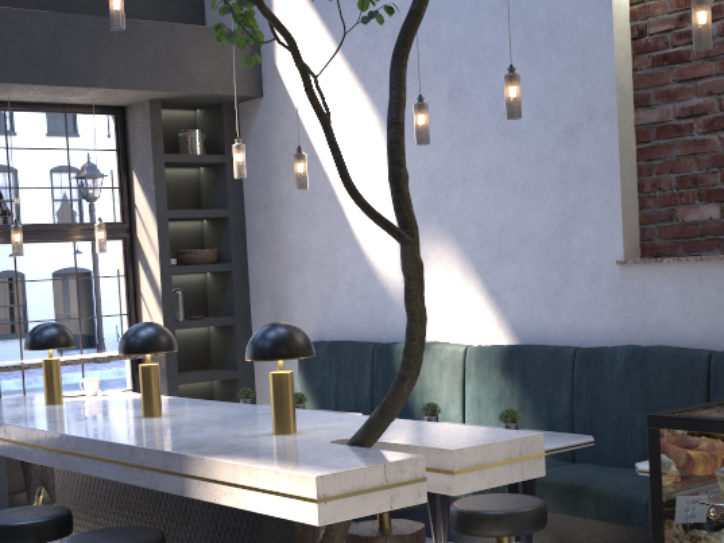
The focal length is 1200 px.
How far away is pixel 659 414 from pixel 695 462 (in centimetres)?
13

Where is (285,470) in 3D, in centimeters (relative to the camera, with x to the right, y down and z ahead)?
(-23, 61, 361)

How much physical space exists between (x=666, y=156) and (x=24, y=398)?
147 inches

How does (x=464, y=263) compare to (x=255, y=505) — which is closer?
(x=255, y=505)

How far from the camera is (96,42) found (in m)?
8.36

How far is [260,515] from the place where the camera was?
4472 mm

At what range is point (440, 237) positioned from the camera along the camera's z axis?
7.78 m

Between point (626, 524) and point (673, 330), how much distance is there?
115cm

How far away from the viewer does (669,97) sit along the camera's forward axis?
6.55 metres

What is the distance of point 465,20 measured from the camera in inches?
296

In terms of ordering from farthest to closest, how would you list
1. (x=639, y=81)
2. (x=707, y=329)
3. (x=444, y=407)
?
(x=444, y=407) > (x=639, y=81) > (x=707, y=329)

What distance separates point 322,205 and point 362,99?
0.86 meters

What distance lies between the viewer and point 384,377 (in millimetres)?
7983

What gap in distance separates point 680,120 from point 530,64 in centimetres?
103

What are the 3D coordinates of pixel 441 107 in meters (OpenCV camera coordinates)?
(0.51, -1.05, 7.72)

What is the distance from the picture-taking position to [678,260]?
249 inches

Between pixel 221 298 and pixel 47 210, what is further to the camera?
pixel 221 298

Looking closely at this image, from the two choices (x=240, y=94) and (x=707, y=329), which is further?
(x=240, y=94)

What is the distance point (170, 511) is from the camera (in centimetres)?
500

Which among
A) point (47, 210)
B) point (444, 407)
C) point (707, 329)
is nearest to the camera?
point (707, 329)

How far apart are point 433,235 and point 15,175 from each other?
3173mm

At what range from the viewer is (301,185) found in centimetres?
729

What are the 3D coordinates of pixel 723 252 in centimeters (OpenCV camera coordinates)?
(190, -10, 632)
